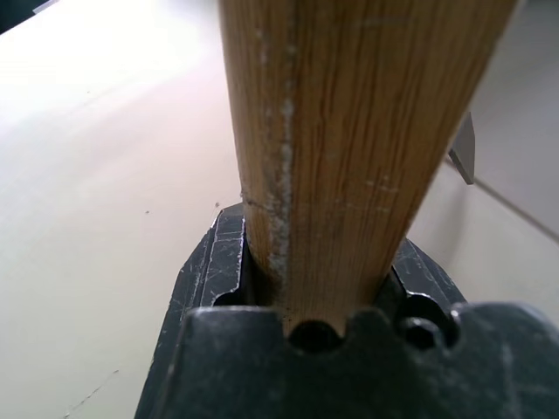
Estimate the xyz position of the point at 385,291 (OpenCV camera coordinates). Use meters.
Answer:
(0.023, 0.017, 0.072)

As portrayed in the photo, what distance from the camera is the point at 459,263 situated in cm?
14.0

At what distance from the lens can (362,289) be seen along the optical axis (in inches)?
2.84

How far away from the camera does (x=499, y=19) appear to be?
0.047 meters

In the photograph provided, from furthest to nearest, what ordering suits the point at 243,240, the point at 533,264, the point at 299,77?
the point at 533,264 → the point at 243,240 → the point at 299,77

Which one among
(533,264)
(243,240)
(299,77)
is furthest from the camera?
(533,264)

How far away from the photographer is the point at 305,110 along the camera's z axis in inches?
2.20

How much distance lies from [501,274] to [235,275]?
118mm

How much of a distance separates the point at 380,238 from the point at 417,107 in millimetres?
23

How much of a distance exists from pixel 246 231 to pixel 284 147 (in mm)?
19

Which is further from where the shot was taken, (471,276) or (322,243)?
(471,276)

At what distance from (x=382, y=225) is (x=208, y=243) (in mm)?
37

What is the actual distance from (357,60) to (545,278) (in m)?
0.126

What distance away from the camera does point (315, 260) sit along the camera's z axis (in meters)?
0.064

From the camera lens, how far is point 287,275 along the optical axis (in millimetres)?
67

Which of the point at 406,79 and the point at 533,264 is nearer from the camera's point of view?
the point at 406,79

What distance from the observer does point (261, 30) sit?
0.160 feet

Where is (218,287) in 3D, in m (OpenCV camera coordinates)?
(-0.010, 0.014, 0.062)

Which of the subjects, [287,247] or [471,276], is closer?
[287,247]

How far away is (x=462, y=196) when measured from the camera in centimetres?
15.8

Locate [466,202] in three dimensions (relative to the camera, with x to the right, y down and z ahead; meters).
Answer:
(0.087, -0.003, 0.156)

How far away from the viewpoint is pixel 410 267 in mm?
72

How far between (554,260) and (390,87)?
0.404 feet
